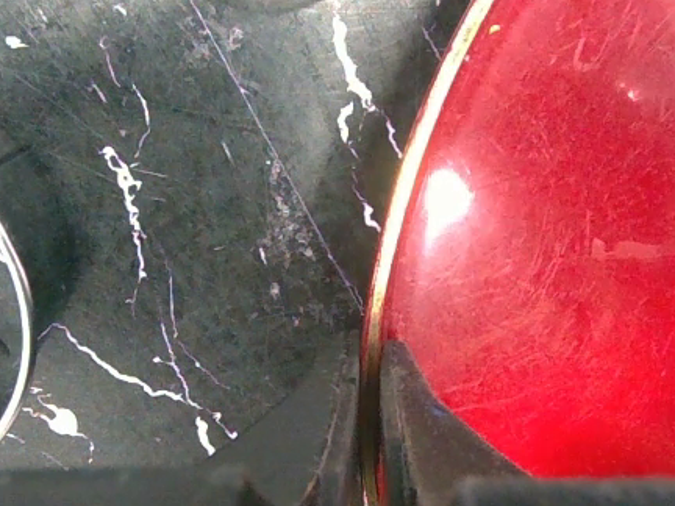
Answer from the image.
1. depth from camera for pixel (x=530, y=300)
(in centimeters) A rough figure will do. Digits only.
15
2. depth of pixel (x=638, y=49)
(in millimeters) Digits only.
136
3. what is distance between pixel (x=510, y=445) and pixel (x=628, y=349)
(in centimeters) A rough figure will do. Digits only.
4
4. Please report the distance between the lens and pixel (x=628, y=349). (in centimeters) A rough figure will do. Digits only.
16
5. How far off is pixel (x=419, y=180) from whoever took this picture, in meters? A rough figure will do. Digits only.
0.13
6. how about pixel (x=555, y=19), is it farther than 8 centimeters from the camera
yes
